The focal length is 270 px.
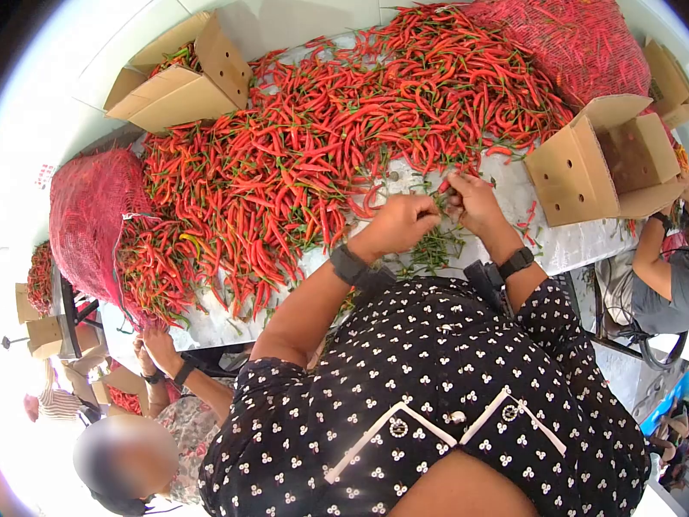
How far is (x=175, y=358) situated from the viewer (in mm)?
477

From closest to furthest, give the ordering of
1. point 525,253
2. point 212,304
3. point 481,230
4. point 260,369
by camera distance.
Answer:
point 260,369 → point 525,253 → point 481,230 → point 212,304

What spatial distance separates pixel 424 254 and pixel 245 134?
42.6 centimetres

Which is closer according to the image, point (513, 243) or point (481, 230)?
point (513, 243)

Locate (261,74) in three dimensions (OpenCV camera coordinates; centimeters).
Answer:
(-20.7, -44.2, 50.2)

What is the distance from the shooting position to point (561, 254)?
0.415 m

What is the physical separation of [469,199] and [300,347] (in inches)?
12.52

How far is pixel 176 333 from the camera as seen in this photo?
54.6 cm

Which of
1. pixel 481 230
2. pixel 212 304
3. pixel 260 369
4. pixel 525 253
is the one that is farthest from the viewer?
pixel 212 304

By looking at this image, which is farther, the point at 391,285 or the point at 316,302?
the point at 391,285

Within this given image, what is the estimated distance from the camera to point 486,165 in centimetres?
44.7

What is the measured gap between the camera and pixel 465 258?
443 millimetres

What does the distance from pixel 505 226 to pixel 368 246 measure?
7.65 inches

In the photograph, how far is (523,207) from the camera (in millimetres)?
432

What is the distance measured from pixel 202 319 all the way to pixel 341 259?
1.305ft

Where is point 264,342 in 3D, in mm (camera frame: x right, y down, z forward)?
(-105, 108, 322)

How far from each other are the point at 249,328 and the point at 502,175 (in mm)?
599

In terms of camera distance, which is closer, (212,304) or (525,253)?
(525,253)

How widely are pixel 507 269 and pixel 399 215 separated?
167 mm

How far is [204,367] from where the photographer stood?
0.547 meters

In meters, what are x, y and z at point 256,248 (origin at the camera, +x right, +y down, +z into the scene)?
(-0.161, -0.020, 0.469)

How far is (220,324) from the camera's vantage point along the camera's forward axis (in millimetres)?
523

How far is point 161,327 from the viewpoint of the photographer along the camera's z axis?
21.29 inches
